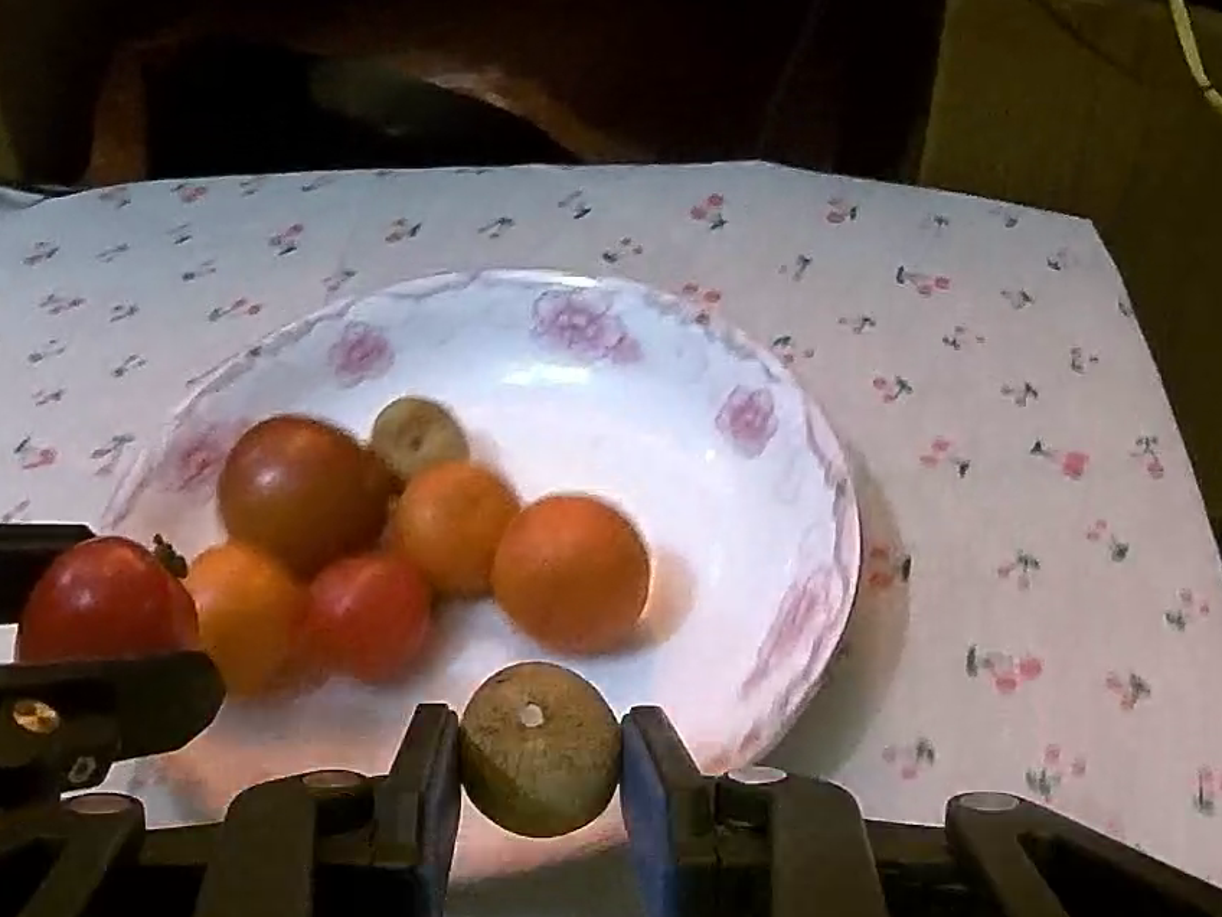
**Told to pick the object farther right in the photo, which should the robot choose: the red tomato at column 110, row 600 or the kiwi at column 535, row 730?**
the kiwi

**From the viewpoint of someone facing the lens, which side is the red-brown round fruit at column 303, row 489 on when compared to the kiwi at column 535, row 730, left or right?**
right

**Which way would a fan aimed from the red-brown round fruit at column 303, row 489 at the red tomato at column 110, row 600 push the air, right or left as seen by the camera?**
left

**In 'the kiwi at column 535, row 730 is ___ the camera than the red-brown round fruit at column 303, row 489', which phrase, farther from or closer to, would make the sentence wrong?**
farther from

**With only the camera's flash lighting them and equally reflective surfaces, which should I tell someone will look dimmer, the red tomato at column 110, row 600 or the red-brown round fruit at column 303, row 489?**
the red-brown round fruit

